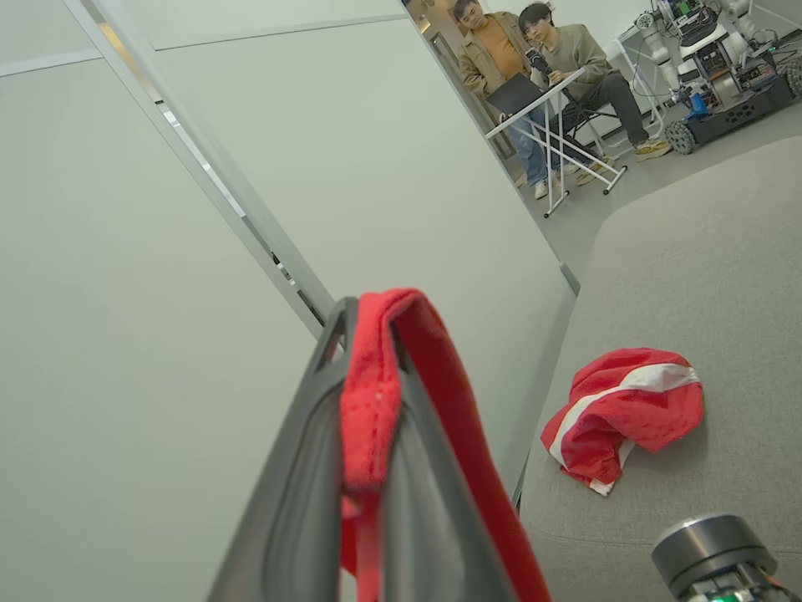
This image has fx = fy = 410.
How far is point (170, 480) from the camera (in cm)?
51.7
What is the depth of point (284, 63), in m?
0.916
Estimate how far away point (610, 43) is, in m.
2.973
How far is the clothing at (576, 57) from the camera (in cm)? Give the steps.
True span ≈ 43.5 cm
Endpoints: (557, 32), (596, 84)
Span in pixels = sqrt((596 - 557)^2 + (84 - 32)^2) = 65 px
Depth = focal length * true span / span in pixels = 410 * 43.5 / 65 = 274.4 cm
